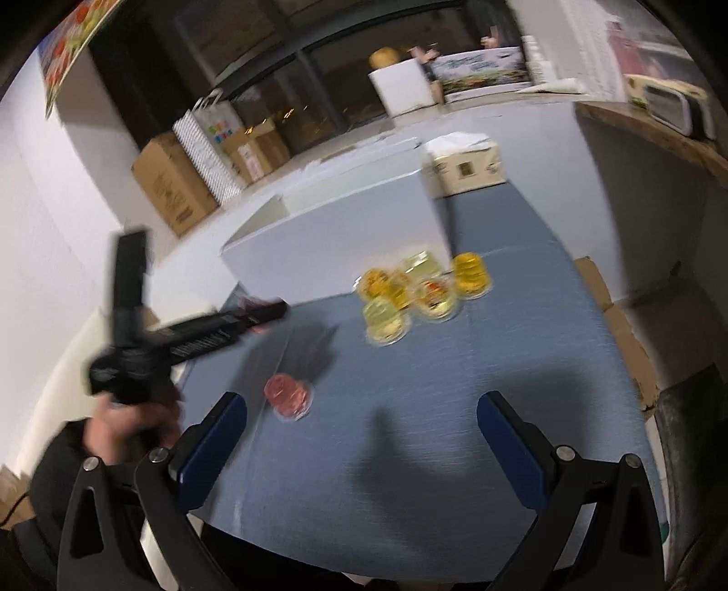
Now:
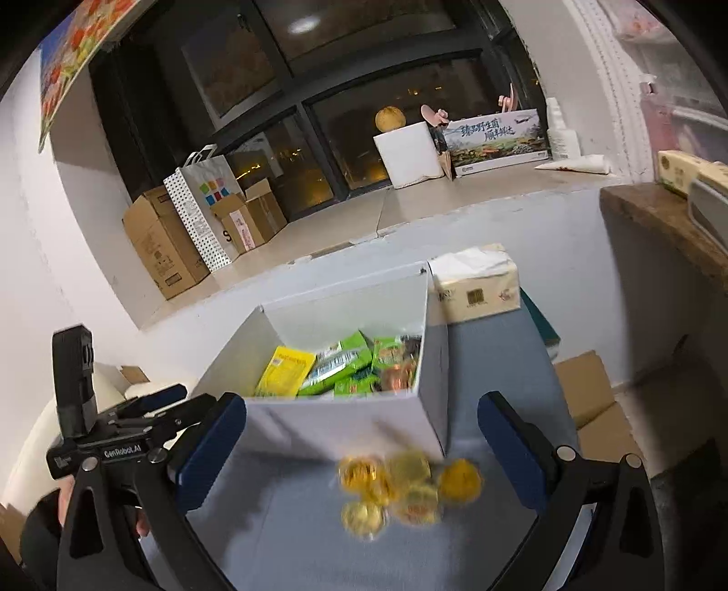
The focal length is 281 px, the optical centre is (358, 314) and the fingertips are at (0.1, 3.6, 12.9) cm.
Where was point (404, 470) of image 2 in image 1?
[417, 266]
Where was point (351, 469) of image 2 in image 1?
[369, 278]
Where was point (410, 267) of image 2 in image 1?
[408, 142]
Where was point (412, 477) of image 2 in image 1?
[426, 273]
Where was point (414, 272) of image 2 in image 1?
[412, 146]
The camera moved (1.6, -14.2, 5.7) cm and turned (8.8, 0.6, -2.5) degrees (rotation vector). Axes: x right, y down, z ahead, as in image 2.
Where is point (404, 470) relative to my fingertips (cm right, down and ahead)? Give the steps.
Same point in image 1: (417, 266)
Lens distortion: too large to triangulate
Estimated depth ≈ 21.7 cm
Right of the camera ≈ 4.0 cm
Down from the camera ≈ 13.7 cm
Offset = (right, down, depth) - fingertips = (4.0, 13.7, 21.7) - (0.1, 3.6, 12.9) = (3.9, 10.1, 8.8) cm
Between the fingers? no
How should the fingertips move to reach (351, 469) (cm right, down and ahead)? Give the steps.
Same point in image 1: (369, 278)
Lens distortion: too large to triangulate
Estimated depth ≈ 24.1 cm
Right of the camera ≈ -0.7 cm
Down from the camera ≈ 14.9 cm
Offset = (right, down, depth) - fingertips = (-0.7, 14.9, 24.1) - (0.1, 3.6, 12.9) = (-0.8, 11.3, 11.2) cm
Between the fingers? no
